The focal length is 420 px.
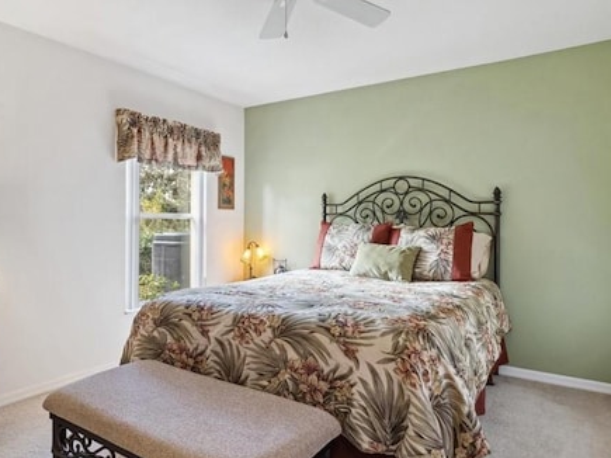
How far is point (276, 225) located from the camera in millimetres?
4623

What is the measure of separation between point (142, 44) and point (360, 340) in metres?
2.67

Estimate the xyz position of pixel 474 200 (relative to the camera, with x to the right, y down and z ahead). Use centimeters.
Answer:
(139, -24, 353)

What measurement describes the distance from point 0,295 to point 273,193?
8.72ft

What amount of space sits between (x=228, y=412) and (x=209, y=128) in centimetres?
336

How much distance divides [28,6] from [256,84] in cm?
195

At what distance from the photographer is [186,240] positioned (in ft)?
13.9

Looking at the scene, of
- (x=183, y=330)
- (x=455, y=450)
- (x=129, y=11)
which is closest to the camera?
(x=455, y=450)

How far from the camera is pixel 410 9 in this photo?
2570 millimetres

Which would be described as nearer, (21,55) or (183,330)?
(183,330)

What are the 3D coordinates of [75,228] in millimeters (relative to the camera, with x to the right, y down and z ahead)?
(-1738, -6, 3154)

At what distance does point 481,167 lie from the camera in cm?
350

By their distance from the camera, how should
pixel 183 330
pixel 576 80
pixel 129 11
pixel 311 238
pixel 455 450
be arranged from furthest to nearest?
1. pixel 311 238
2. pixel 576 80
3. pixel 129 11
4. pixel 183 330
5. pixel 455 450

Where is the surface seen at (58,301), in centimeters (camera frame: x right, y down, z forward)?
(-180, 52, 305)

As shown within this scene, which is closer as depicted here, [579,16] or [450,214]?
[579,16]

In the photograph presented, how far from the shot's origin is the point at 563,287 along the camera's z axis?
3.19m

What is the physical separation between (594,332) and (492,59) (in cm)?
218

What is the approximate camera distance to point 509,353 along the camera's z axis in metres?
3.39

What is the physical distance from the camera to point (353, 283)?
9.68ft

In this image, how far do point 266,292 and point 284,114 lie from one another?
2.65 meters

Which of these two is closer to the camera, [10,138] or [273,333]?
[273,333]

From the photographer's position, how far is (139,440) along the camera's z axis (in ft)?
4.68

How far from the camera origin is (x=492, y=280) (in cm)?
339
